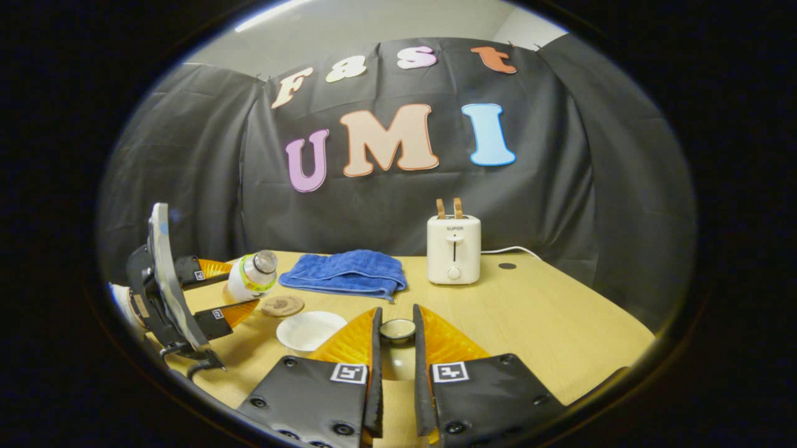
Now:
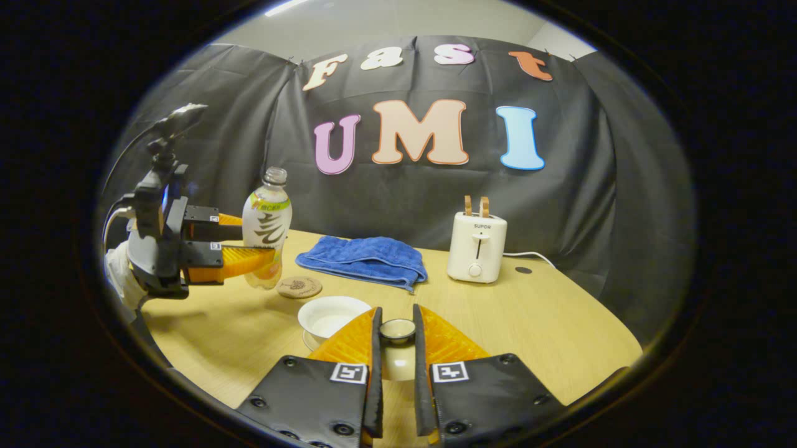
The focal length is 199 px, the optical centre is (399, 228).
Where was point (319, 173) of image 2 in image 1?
[295, 192]
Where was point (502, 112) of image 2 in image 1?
[467, 110]
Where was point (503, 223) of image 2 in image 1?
[476, 222]
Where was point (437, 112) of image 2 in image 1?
[403, 118]
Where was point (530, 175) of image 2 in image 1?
[503, 170]
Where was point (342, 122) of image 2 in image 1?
[312, 138]
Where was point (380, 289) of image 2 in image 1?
[360, 301]
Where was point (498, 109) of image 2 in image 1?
[464, 108]
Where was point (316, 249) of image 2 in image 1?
[297, 268]
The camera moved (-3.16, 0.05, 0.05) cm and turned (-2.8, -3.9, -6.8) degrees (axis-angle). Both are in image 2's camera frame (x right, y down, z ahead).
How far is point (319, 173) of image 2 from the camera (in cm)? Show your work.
In image 1: (295, 192)
Lens distortion: too large to triangulate
Depth ≈ 88.2 cm
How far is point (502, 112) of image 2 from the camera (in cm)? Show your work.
In image 1: (467, 110)
Lens distortion: too large to triangulate
Depth ≈ 57.2 cm
